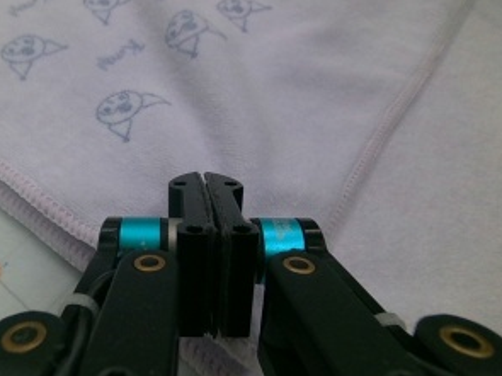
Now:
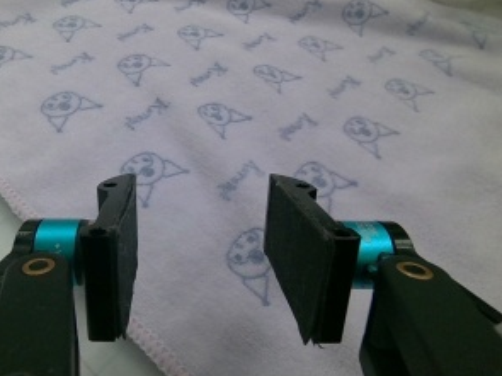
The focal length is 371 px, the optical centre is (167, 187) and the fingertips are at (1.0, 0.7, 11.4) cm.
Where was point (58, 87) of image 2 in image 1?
[19, 30]
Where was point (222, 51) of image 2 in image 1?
out of view
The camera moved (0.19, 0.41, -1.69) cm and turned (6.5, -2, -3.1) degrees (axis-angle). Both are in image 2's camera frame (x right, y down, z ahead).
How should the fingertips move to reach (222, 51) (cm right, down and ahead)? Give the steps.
Match in image 1: out of view, so can't triangulate
Depth ≈ 23.6 cm
Right of the camera = (x − centre x) × depth ÷ focal length = (222 − 167) × 23.6 ÷ 371 = 3.5 cm
Down from the camera = (y − centre y) × depth ÷ focal length = (51 − 187) × 23.6 ÷ 371 = -8.7 cm
From the fingertips = (right, down, depth) − fingertips = (3.5, -8.7, 23.6) − (1.0, 0.7, 11.4) = (2.5, -9.4, 12.2) cm
If I closed now, would that point be between the fingertips? no
